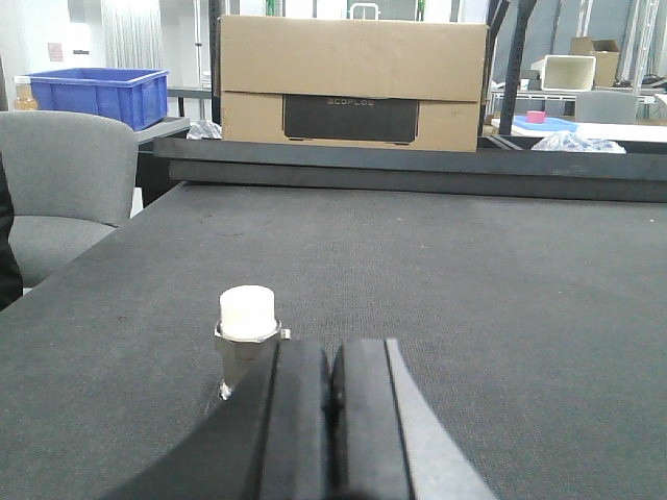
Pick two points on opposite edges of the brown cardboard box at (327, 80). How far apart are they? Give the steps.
Physical size ≈ 44.5 cm
Edges: (222, 76), (480, 88)
Apparent size = sqrt((480 - 222)^2 + (88 - 76)^2) = 258 px
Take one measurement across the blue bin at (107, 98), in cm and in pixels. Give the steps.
Physical size ≈ 42.7 cm
Edges: (34, 96), (166, 100)
Apparent size = sqrt((166 - 34)^2 + (100 - 96)^2) = 132 px
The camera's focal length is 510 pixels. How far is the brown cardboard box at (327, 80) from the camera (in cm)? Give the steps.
Depth = focal length * physical size / apparent size = 510 * 44.5 / 258 = 88.0 cm
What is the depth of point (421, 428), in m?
0.078
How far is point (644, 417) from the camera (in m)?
0.360
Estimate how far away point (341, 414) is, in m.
0.080
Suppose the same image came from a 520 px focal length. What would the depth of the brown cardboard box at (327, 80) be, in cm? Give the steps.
Depth = focal length * physical size / apparent size = 520 * 44.5 / 258 = 89.7 cm
